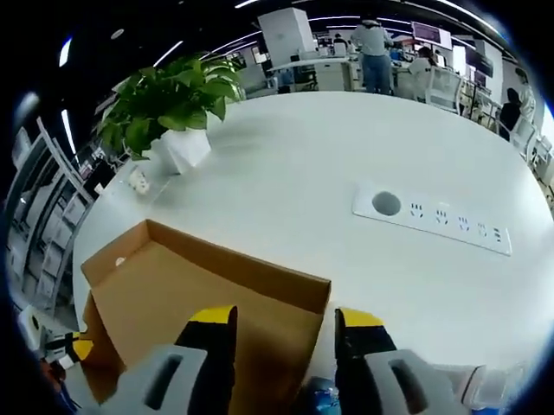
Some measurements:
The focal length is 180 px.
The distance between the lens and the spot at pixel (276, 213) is 25.4 centimeters.
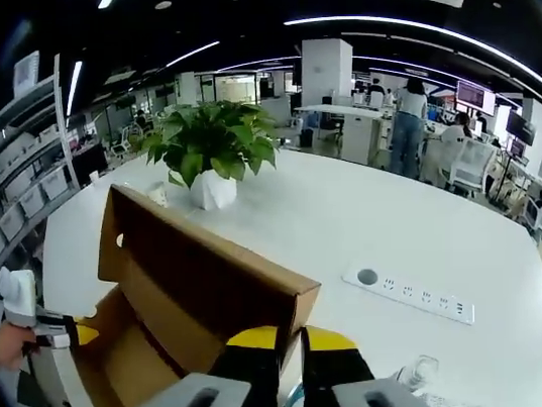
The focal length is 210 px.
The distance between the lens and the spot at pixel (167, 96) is 509.3 centimeters.
